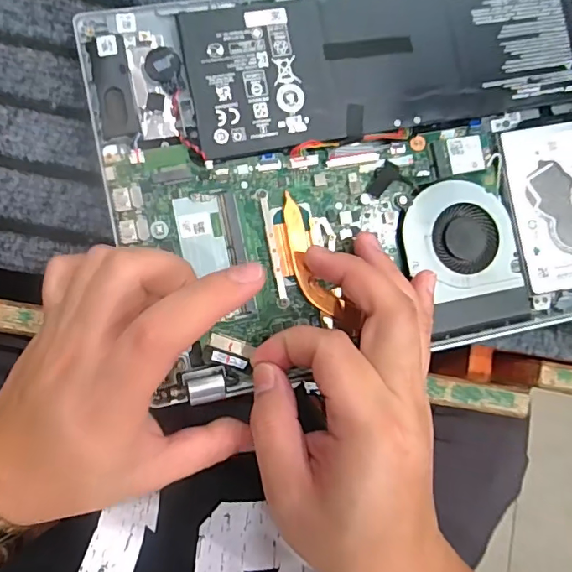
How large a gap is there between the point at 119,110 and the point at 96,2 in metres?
0.073

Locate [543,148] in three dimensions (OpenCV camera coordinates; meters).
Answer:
(0.150, -0.083, 0.324)

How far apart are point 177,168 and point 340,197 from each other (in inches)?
3.77

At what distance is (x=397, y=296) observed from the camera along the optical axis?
0.802 ft

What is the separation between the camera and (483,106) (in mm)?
317

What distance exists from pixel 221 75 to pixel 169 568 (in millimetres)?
283

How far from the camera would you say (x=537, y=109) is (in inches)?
13.07

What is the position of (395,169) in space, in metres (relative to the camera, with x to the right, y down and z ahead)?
(0.061, -0.069, 0.301)

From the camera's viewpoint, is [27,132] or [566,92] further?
[566,92]

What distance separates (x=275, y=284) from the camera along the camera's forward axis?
10.82 inches

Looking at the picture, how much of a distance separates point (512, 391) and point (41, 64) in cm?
34.7

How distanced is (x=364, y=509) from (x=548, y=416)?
4.121 feet

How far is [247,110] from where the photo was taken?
27.3 cm

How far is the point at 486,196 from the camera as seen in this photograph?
313mm

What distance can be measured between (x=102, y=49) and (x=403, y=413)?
24.0 cm

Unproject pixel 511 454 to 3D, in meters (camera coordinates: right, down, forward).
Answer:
(0.216, 0.167, 0.530)

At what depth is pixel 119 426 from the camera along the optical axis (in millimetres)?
196

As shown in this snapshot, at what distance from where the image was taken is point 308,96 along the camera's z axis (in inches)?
11.14

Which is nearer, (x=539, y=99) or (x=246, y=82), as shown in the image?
(x=246, y=82)

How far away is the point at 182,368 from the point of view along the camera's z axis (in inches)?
10.21

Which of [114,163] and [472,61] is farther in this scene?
[472,61]
